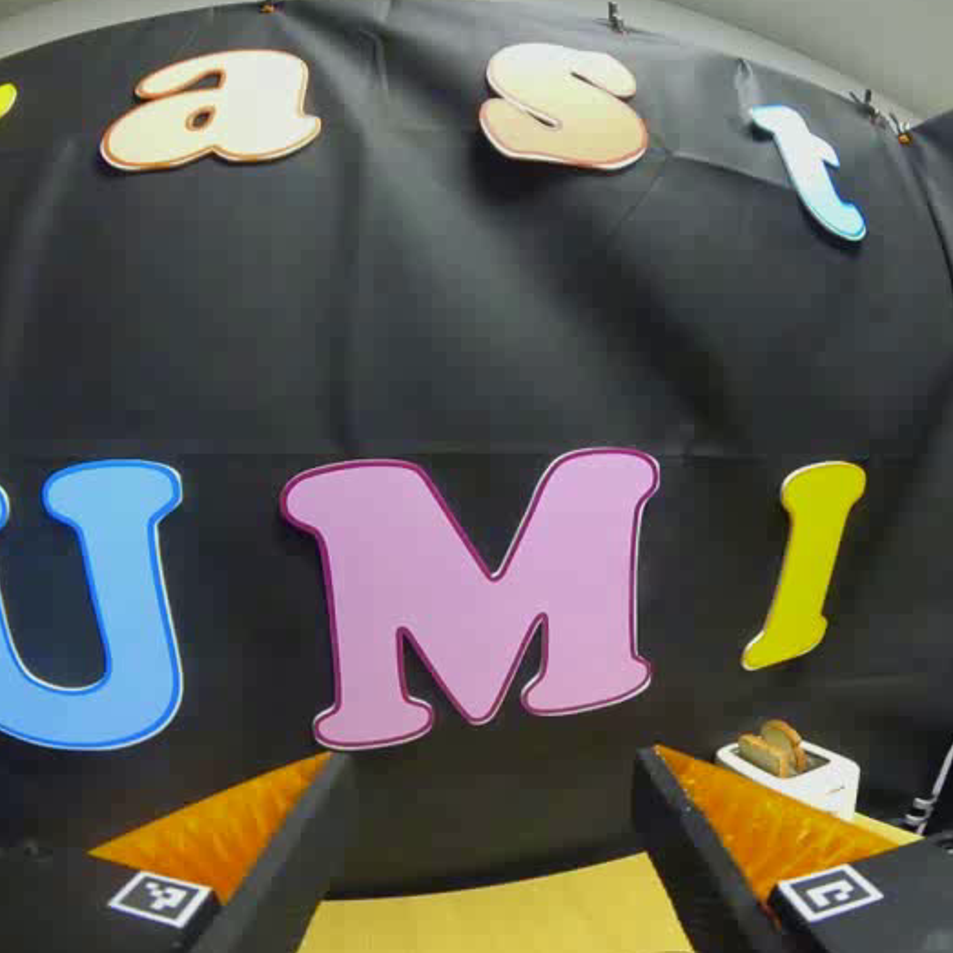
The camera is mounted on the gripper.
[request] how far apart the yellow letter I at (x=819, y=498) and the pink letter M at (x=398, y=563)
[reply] around 440 millimeters
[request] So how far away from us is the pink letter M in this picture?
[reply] around 489 millimeters
